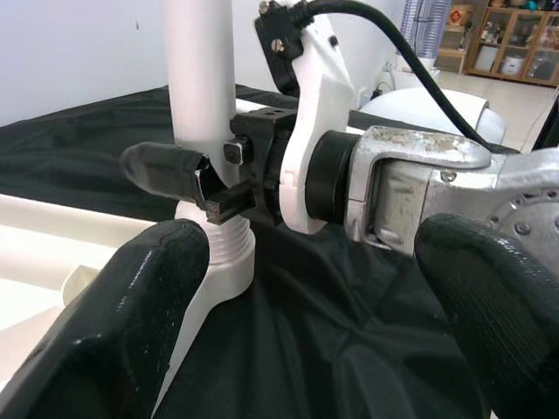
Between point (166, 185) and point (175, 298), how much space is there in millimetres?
127

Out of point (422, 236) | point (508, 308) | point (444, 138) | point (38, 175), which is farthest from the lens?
point (38, 175)

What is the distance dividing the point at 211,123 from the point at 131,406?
0.161 meters

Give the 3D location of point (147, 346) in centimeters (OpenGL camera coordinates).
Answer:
(-2.5, -2.5, -6.5)

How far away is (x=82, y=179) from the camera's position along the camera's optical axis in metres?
0.430

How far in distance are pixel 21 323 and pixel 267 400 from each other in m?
0.168

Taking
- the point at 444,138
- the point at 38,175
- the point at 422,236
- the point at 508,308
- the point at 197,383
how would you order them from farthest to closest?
the point at 38,175
the point at 197,383
the point at 444,138
the point at 422,236
the point at 508,308

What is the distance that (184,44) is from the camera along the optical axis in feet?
0.636

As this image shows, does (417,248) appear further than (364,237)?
No

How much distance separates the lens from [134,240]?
79 millimetres

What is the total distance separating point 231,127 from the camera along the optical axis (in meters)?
0.199

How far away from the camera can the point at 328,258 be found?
323 millimetres

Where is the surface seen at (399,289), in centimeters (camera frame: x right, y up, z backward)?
(9.7, -6.8, -29.5)

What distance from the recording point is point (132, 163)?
0.205 m

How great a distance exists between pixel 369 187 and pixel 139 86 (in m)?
0.624

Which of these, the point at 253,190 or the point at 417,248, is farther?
the point at 253,190

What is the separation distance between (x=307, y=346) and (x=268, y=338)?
2.8 cm

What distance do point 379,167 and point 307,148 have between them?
1.34 inches

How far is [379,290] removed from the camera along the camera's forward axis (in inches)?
11.58

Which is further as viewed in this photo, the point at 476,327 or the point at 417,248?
the point at 417,248

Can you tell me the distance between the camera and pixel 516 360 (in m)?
0.062

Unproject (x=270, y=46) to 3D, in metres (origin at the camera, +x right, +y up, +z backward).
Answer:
(-0.006, 0.076, -0.168)

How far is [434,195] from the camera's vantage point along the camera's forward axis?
0.150 meters
